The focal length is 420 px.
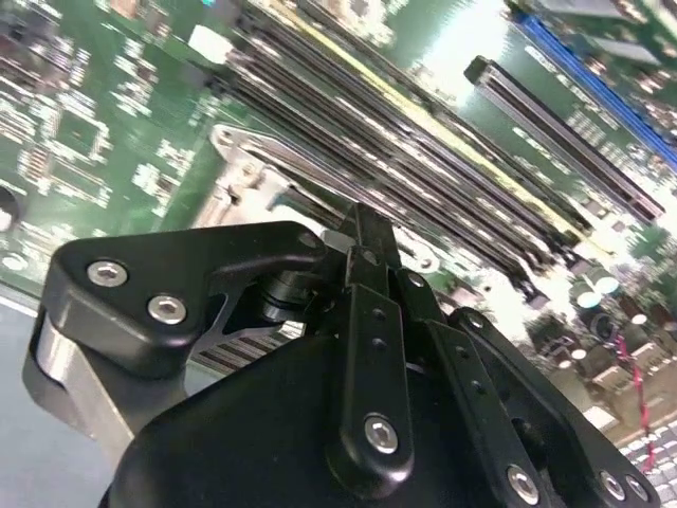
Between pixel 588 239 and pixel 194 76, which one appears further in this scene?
pixel 588 239

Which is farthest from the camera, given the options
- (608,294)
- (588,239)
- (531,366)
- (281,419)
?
(608,294)

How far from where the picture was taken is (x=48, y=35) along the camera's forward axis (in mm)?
135

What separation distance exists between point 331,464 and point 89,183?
0.152 m

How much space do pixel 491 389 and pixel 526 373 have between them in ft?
0.083

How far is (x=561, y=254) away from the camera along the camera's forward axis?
0.162 meters

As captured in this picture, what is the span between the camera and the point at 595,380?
0.645 ft

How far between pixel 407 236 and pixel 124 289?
4.75 inches

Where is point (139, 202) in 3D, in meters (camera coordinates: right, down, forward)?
(-0.080, -0.020, 0.168)

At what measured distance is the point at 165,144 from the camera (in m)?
0.154

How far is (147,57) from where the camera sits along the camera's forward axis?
0.454ft

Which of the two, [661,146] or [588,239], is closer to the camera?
[661,146]

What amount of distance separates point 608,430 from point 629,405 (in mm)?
15

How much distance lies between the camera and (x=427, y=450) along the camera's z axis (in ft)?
0.236

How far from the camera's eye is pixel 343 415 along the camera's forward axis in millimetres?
64

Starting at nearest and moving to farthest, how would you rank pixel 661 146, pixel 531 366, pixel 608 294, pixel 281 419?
pixel 281 419
pixel 531 366
pixel 661 146
pixel 608 294

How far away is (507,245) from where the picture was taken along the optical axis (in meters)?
0.171

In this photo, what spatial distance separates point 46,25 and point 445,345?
156 mm

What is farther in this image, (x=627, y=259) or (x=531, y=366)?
(x=627, y=259)

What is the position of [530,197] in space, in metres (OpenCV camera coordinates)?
(0.075, -0.021, 0.161)

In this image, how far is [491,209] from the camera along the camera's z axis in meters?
0.164

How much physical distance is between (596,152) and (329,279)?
0.105 metres

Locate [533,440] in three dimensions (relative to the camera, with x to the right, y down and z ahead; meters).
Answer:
(0.044, 0.042, 0.093)
